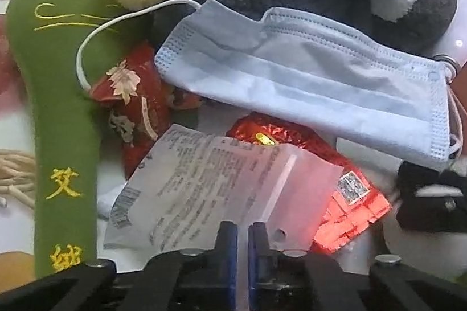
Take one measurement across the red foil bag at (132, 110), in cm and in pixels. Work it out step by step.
Physical size ~ 3.5 cm
Edge pixels: (108, 122), (167, 96)
Size in pixels = sqrt((167 - 108)**2 + (122 - 96)**2) = 64 px
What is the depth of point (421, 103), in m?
0.236
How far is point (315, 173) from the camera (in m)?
0.184
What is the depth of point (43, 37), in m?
0.222
